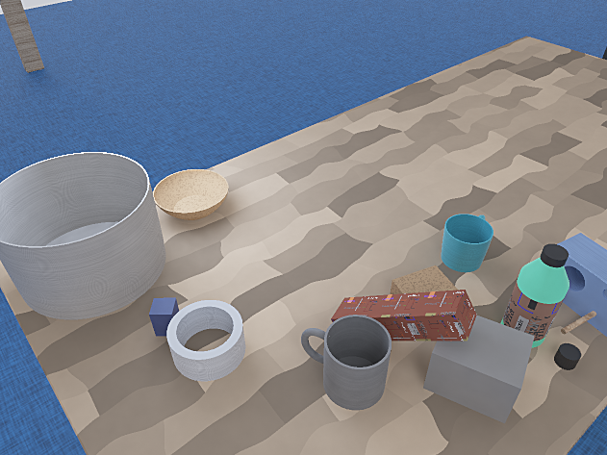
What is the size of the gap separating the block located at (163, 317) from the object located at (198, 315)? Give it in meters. 0.005 m.
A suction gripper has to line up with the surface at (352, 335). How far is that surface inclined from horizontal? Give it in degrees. 90 degrees.
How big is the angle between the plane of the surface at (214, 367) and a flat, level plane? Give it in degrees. 90 degrees.
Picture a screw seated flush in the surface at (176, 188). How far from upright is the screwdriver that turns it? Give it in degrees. 50 degrees.
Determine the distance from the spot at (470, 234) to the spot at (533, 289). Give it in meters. 0.216 m.
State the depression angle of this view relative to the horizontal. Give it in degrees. 40 degrees.
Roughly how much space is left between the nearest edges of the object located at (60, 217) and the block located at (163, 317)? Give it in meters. 0.060 m.
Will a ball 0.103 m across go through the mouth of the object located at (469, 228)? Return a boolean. False
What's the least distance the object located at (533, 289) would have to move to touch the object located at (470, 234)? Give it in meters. 0.093 m.
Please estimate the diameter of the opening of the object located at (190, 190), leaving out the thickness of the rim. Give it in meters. 0.132 m.
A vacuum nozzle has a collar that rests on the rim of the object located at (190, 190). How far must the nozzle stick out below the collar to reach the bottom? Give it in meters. 0.040 m.
